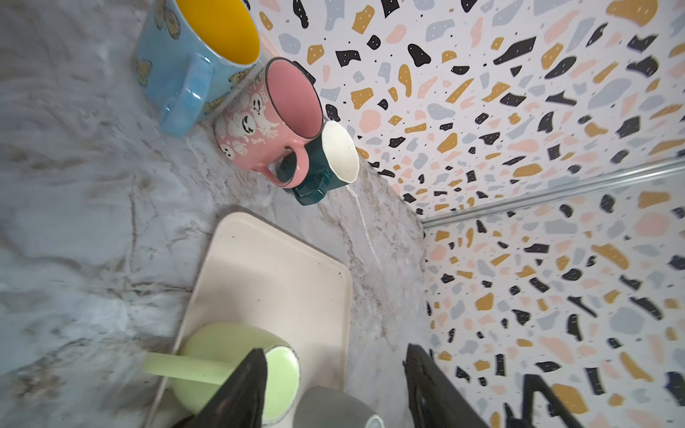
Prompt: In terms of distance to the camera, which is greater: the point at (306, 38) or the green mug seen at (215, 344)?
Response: The point at (306, 38)

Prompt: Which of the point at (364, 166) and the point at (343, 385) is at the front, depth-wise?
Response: The point at (343, 385)

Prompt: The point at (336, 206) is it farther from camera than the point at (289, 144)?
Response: Yes

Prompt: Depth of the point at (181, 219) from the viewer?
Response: Roughly 265 mm

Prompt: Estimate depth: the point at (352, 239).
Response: Roughly 515 mm

